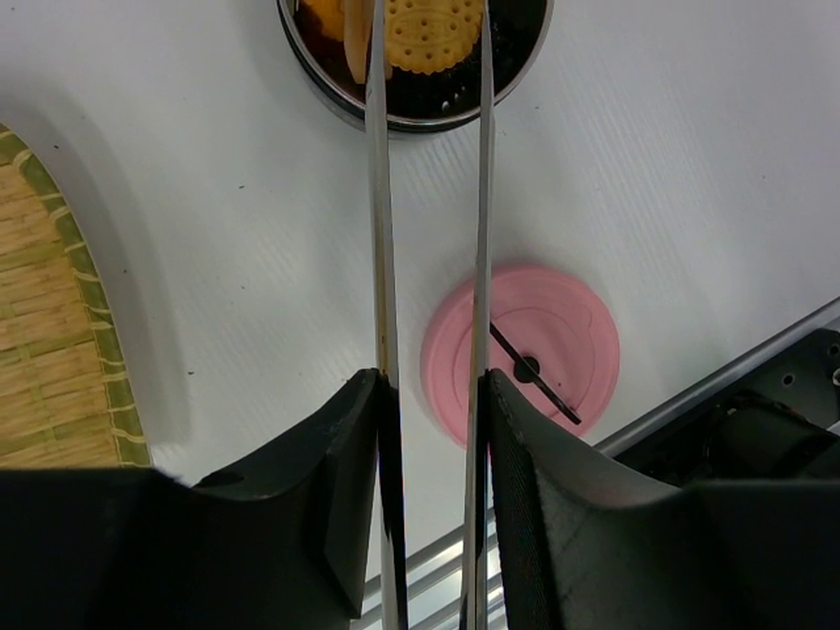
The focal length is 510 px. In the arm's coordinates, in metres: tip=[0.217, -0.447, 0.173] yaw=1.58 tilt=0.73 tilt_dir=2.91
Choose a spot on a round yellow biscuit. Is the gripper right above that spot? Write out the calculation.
Round yellow biscuit: at (433, 33)
Spot straight below the gripper: (376, 304)
Offset right in the picture ≈ 0.021 m
Offset up in the picture ≈ 0.127 m
Picture right, in the arm's axes = (cos(yaw), sin(yaw)) = (cos(1.58), sin(1.58)) = (-0.009, 1.000)
Picture up, in the arm's axes = (-sin(yaw), cos(yaw)) = (-1.000, -0.009)
Move = offset right · picture right + offset up · picture up = 0.021 · (-0.009, 1.000) + 0.127 · (-1.000, -0.009) = (-0.127, 0.020) m
New position = tip + move = (0.217, -0.447) + (-0.127, 0.020) = (0.090, -0.427) m
Length of the move = √((-0.127)² + 0.020²) = 0.129 m
Lined up (within 0.02 m)? 0.129 ≥ 0.02, so no
